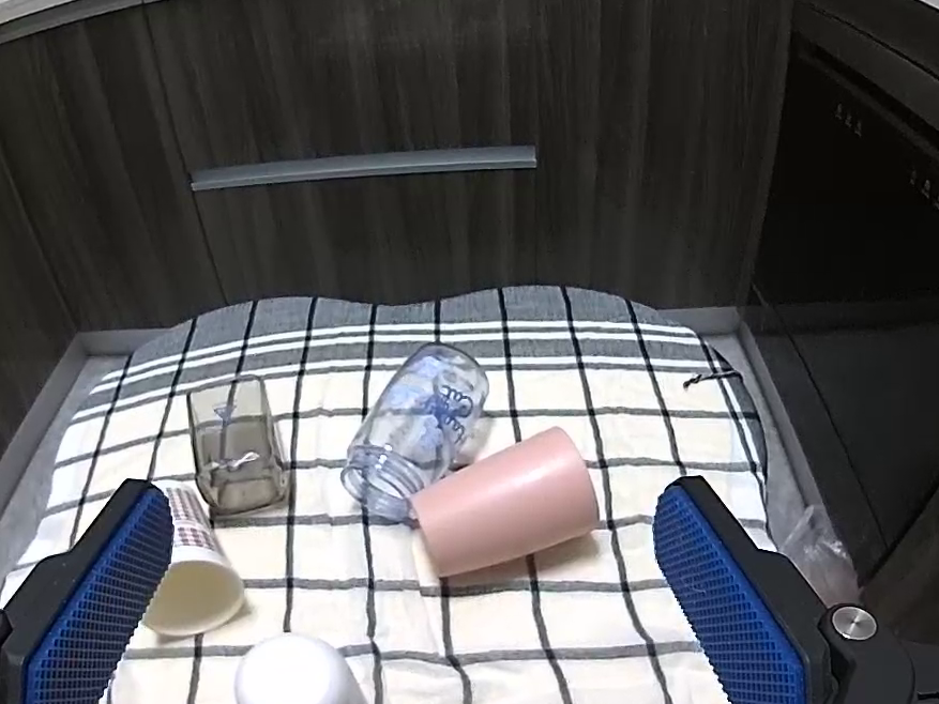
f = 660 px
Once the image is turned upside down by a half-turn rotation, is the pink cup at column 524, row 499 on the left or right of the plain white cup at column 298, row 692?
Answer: Left.
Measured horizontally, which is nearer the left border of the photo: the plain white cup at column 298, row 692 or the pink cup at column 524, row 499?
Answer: The plain white cup.
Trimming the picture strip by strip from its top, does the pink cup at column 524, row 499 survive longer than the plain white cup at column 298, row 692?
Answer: No.
